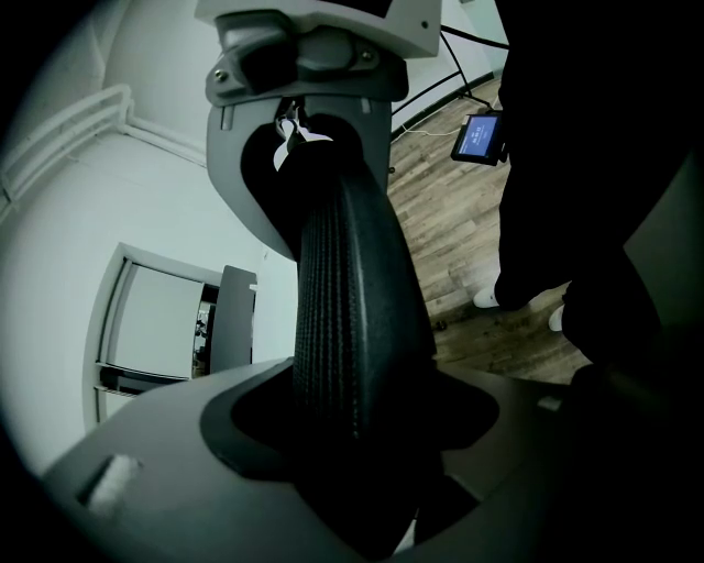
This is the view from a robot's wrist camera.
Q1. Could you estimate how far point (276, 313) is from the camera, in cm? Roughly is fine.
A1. Roughly 80 centimetres.

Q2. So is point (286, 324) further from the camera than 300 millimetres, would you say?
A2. Yes

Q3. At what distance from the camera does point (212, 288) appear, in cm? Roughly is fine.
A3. It's about 114 centimetres away.

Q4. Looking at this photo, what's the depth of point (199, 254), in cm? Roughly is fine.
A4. The camera is 95 centimetres from point (199, 254).

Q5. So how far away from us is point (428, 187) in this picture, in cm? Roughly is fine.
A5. Maybe 128 centimetres.

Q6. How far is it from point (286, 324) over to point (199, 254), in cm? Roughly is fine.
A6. It comes to 92 centimetres.

